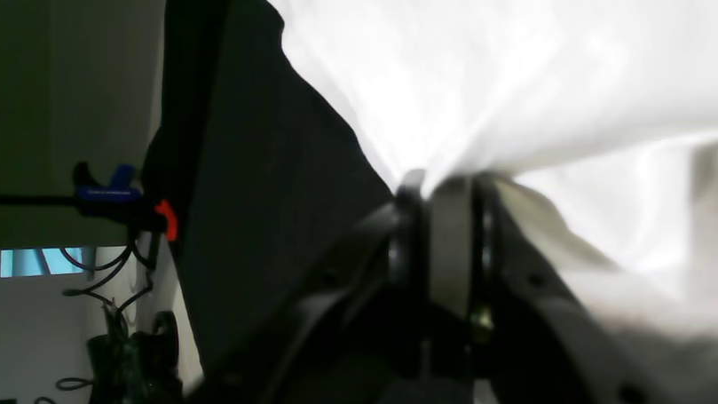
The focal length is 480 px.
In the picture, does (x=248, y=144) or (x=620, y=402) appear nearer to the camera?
(x=620, y=402)

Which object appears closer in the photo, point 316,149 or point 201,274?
point 316,149

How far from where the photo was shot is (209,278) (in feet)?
1.56

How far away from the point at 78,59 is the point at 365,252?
0.65m

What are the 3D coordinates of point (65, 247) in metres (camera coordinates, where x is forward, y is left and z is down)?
(0.767, 0.413, 0.068)

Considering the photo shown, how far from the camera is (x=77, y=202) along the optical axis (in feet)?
2.00

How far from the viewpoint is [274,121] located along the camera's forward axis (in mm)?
339

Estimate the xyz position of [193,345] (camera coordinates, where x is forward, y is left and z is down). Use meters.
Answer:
(0.544, 0.173, 0.155)

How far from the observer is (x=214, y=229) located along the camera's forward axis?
1.512ft

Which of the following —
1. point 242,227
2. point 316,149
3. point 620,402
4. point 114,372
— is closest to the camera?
point 620,402

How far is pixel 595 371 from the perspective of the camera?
5.9 centimetres

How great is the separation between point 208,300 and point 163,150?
204 millimetres

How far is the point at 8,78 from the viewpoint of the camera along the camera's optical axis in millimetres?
626

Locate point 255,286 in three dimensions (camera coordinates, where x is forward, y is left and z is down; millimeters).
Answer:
(367, 74, 62)

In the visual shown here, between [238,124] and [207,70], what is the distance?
10.0cm

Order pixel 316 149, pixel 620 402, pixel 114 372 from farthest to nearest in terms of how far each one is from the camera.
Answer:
pixel 114 372, pixel 316 149, pixel 620 402

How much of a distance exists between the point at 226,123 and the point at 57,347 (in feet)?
6.96

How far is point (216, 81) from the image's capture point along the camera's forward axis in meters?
0.46

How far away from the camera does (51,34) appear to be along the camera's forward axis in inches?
24.13

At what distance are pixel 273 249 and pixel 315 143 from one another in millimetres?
90

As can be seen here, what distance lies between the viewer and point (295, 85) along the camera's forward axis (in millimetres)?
309

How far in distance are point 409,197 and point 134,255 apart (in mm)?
744

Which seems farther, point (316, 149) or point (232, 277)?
point (232, 277)
